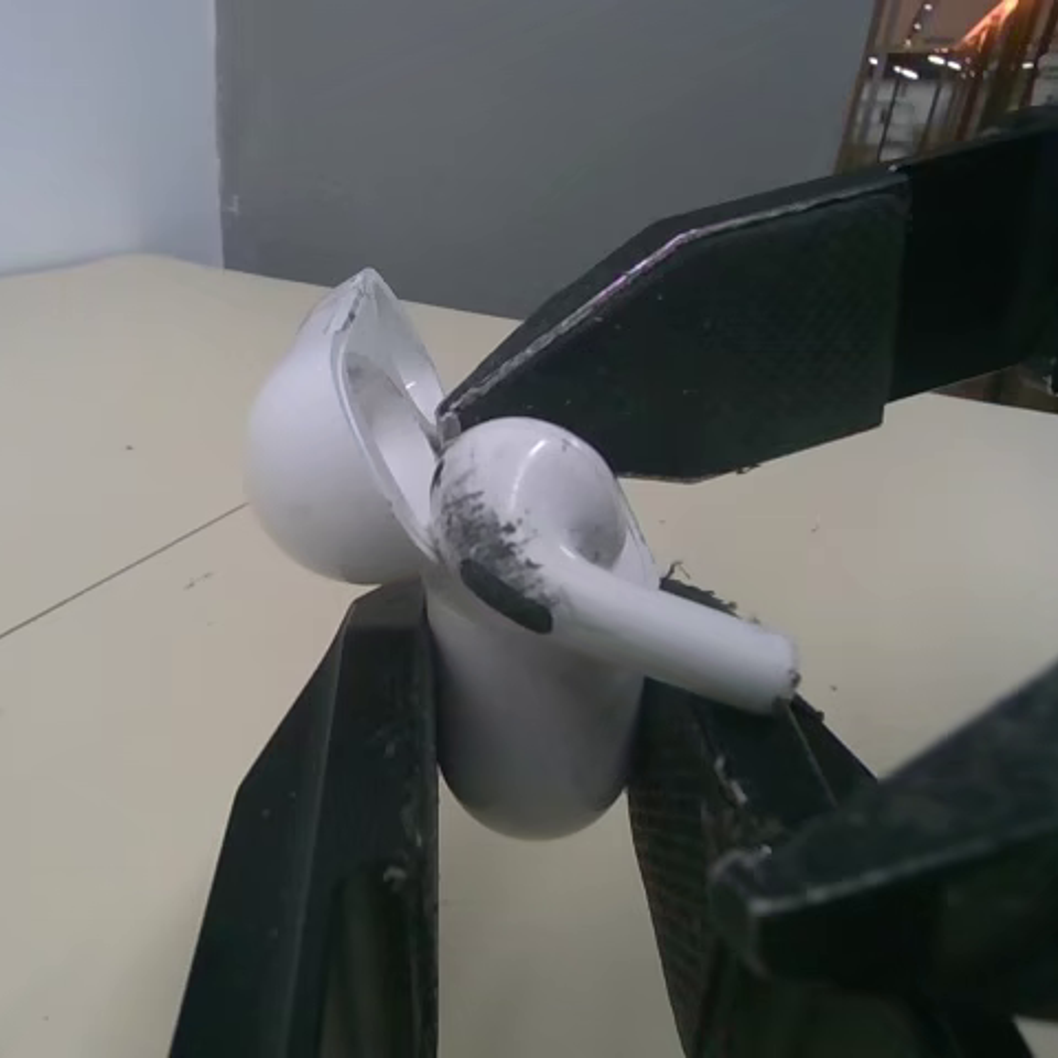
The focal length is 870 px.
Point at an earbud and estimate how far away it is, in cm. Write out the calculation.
Pixel: (534, 527)
Edge pixels: (445, 450), (764, 711)
Span in pixels = sqrt((764 - 445)^2 + (711 - 450)^2) = 412 px
True span ≈ 3.1 cm
Depth = focal length * true span / span in pixels = 870 * 3.1 / 412 = 6.5 cm
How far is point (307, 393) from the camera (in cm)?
6.9
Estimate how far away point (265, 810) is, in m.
0.061
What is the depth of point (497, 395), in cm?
8.1
